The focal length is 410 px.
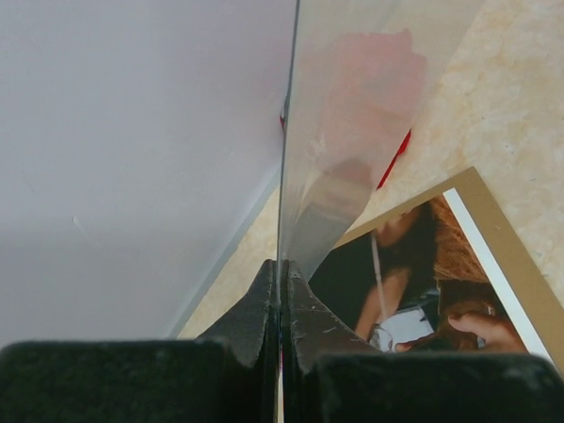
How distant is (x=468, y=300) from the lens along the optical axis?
474mm

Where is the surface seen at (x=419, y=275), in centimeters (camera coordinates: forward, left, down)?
(51.6, -17.5, 8.1)

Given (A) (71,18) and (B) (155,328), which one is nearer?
(A) (71,18)

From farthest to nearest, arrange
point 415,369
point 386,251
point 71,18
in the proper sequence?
1. point 386,251
2. point 71,18
3. point 415,369

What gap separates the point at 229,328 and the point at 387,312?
0.475 metres

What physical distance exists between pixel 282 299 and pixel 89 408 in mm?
75

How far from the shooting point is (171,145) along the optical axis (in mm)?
594

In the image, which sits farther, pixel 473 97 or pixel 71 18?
pixel 473 97

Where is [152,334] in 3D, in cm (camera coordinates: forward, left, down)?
(72.5, 23.3, 22.1)

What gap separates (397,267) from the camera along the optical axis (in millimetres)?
536

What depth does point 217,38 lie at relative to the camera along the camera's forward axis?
1.856 feet

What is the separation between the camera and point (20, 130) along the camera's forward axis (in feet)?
1.525

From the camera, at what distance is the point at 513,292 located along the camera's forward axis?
451 millimetres

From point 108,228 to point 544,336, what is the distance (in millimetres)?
563

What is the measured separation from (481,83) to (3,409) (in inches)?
25.20

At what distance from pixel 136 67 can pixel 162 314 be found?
0.420 meters

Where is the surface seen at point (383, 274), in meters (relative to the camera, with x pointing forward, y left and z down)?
(0.543, -0.136, 0.084)

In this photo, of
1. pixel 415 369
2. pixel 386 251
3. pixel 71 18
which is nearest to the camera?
pixel 415 369

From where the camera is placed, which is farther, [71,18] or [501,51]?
[501,51]

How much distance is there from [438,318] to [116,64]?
1.636 ft

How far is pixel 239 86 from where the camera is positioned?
621mm

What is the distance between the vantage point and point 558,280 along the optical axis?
433 millimetres

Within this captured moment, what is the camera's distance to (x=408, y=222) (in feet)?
1.803
